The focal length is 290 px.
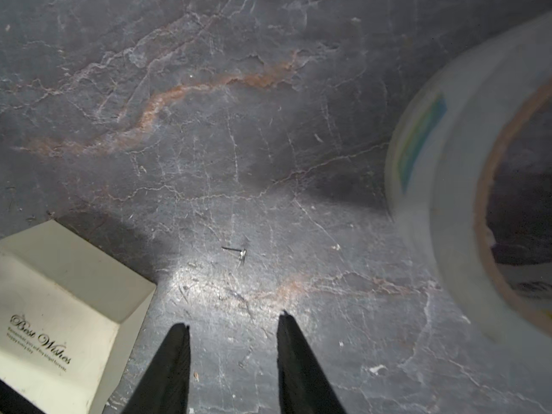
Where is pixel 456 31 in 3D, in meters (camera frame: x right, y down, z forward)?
(0.069, -0.065, 0.121)

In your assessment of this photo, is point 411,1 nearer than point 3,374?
Yes

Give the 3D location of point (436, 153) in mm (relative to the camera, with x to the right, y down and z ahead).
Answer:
(45, -15, 92)

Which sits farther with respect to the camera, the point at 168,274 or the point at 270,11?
the point at 168,274

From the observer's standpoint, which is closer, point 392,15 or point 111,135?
point 392,15

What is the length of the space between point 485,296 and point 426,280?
52 millimetres

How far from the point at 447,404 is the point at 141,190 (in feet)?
0.604

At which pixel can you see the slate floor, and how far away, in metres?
(135,68), 0.135 metres

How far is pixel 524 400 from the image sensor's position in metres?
0.158

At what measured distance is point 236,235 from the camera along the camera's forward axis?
0.499 ft

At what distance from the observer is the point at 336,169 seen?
0.139 meters

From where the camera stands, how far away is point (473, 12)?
119mm

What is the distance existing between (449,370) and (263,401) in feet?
0.315

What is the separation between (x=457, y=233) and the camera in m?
0.093

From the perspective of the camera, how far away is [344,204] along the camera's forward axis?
0.469ft

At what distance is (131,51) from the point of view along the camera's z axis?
0.133 metres

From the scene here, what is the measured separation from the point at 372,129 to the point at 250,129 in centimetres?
5.5

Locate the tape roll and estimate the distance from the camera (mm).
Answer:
[446, 201], 91 mm

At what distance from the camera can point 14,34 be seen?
13.6 centimetres
